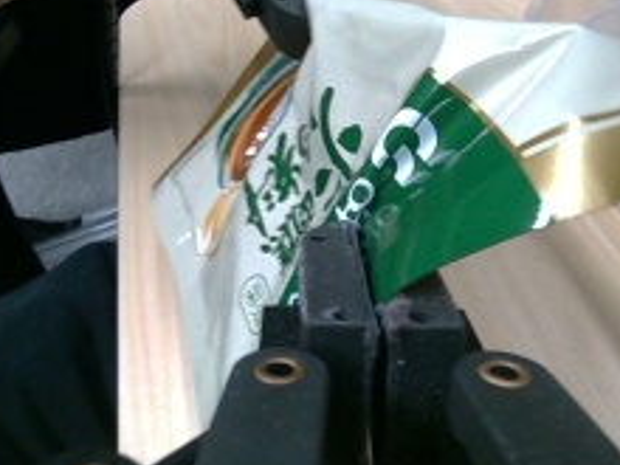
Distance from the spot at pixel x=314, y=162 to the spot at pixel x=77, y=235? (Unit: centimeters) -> About 127.8 centimeters apart.
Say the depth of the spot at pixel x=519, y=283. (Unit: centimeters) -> It's roughly 21.1 centimeters from the lens.
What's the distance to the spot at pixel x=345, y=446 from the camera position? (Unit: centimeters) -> Maybe 8.0 centimeters.
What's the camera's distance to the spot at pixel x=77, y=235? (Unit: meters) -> It's about 1.323 meters away.
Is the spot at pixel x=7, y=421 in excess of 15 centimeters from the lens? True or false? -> True.
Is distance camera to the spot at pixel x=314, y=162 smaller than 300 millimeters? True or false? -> True.
